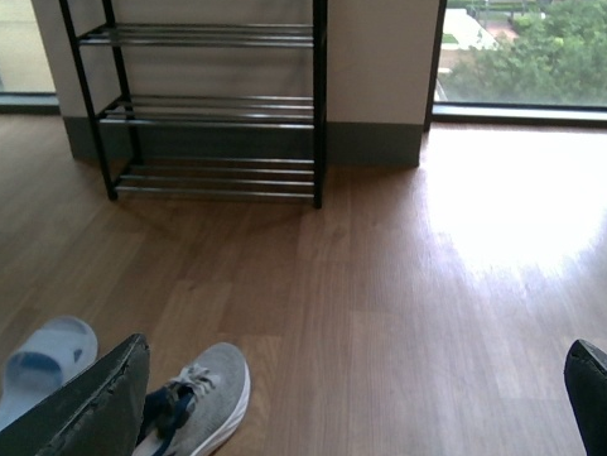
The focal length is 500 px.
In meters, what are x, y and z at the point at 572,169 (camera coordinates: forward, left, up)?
(1.314, -0.715, 0.154)

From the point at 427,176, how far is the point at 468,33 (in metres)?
0.60

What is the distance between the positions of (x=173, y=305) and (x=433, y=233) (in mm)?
539

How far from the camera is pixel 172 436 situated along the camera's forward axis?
555 mm

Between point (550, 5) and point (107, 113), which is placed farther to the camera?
point (550, 5)

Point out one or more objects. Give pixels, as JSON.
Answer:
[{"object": "rack", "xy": [210, 70]}]

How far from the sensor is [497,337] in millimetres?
781

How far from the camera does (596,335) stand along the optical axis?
780mm

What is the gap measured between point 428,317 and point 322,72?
20.82 inches

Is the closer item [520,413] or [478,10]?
[520,413]

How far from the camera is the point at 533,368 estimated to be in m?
0.73

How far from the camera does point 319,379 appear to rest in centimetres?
71.7

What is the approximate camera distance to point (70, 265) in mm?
952

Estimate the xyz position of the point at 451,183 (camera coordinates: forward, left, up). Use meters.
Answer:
(1.242, -0.367, 0.109)

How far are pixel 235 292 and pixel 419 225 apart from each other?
428 mm

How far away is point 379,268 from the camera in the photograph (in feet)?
3.08

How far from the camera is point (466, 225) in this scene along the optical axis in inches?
42.02

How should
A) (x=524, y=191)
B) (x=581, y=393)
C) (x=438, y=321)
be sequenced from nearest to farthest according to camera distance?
(x=581, y=393) → (x=438, y=321) → (x=524, y=191)
